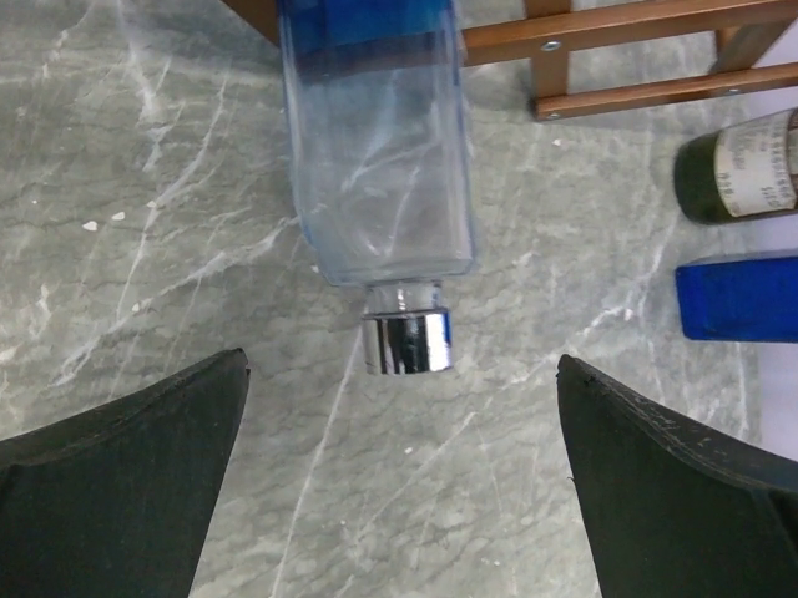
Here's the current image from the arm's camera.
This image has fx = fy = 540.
Q: On which side of the gripper's jaws does the bottle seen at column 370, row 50 appear in the photo, left or right?
A: Left.
Q: Going from the silver cap seen at column 407, row 336 to the bottle seen at column 370, row 50, what are the camera-frame left/right, up/down and forward/back distances?
A: Left by 1.2cm / up by 9.7cm / back by 1.1cm.
